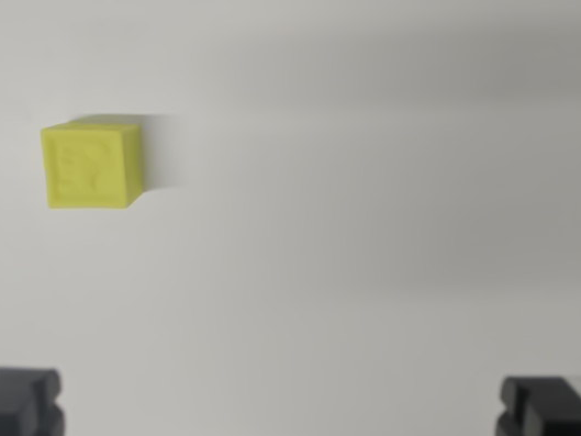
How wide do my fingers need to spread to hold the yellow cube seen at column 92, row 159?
2.6 inches
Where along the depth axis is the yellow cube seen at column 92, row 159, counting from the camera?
15.1 inches
